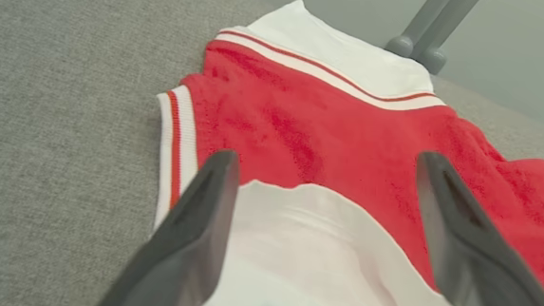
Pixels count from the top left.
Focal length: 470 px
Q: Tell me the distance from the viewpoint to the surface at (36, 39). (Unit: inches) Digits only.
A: 8.1
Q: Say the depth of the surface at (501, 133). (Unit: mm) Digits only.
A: 319
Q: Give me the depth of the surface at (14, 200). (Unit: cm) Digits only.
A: 15.8
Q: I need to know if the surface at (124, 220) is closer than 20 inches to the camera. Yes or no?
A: yes
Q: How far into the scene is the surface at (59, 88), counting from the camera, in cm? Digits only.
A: 19.2
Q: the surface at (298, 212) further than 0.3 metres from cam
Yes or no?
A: no
